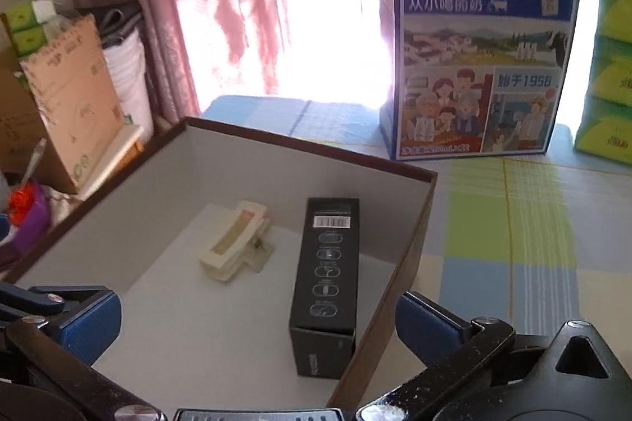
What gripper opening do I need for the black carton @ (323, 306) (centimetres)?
4.3
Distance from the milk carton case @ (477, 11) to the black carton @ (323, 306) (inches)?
12.1
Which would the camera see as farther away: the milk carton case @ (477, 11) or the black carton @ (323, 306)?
milk carton case
